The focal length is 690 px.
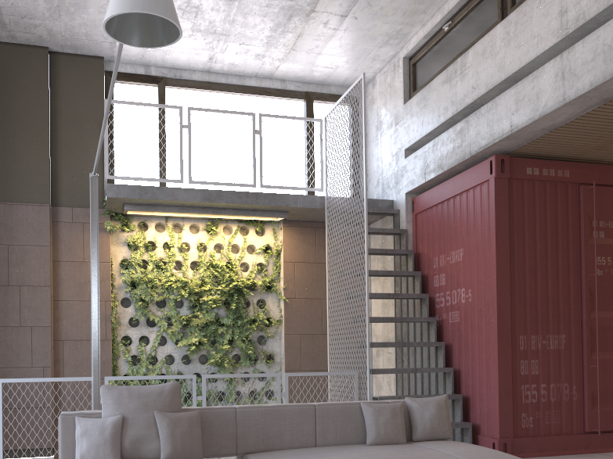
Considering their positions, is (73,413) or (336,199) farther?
(336,199)

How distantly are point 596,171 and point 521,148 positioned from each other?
1.00m

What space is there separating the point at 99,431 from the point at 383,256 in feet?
18.8

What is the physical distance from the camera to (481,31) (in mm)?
7660

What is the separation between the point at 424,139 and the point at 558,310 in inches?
108

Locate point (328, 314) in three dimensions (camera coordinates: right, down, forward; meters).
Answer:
(0.28, 1.06, 8.59)

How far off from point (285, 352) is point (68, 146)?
3.87 metres

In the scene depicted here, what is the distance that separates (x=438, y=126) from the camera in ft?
27.1

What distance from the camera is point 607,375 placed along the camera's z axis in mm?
7163

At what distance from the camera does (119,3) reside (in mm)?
4027

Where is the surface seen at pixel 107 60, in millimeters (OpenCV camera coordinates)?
(-2613, -2178, 9554)

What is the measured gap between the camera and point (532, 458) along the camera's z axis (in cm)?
667

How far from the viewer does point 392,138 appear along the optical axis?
9.47 m

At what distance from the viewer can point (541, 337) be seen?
705cm

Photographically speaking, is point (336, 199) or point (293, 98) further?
point (293, 98)

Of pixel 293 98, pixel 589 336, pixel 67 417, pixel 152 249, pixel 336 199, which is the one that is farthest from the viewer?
pixel 293 98

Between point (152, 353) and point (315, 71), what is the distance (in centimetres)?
447

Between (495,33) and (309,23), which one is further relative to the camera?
(309,23)

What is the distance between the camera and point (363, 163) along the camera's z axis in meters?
7.69

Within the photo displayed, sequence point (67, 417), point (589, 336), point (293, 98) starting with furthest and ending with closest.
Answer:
point (293, 98)
point (589, 336)
point (67, 417)

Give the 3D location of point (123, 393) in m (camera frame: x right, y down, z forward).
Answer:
(-1.26, 1.12, 4.61)

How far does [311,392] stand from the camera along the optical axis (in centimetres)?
933

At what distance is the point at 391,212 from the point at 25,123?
15.5 ft
